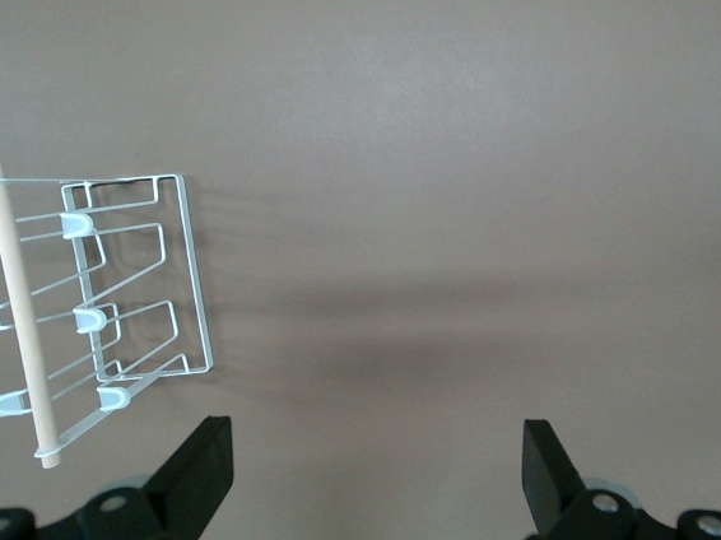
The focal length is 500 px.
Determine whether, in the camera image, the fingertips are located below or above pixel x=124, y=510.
Above
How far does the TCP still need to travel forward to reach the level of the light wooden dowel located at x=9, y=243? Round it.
22 cm
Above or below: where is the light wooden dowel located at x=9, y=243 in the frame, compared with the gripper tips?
Above
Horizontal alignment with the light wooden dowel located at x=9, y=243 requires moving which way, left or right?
Left
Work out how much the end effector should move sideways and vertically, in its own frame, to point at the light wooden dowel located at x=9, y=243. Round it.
Left: 30 cm, up: 4 cm
